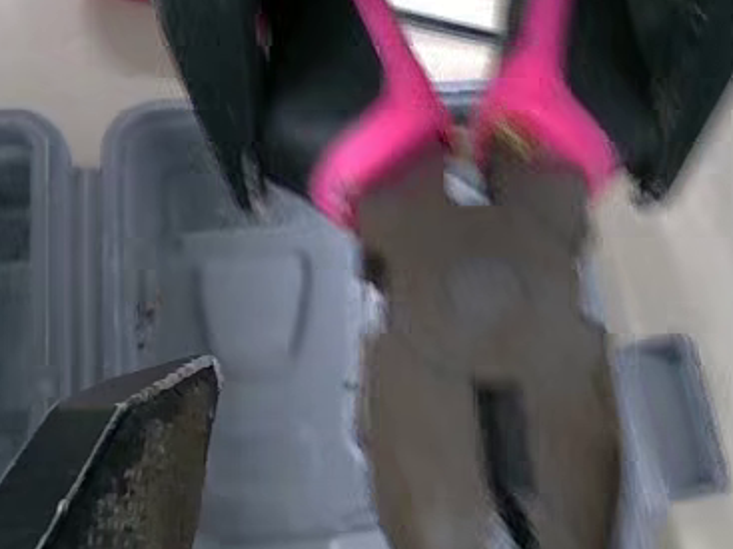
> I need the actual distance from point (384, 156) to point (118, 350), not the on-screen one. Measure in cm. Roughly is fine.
12 cm
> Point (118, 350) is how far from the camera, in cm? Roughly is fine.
19 cm
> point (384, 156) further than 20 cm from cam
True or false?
false
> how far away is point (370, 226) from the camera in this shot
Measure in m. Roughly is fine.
0.09 m
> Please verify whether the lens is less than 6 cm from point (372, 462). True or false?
false
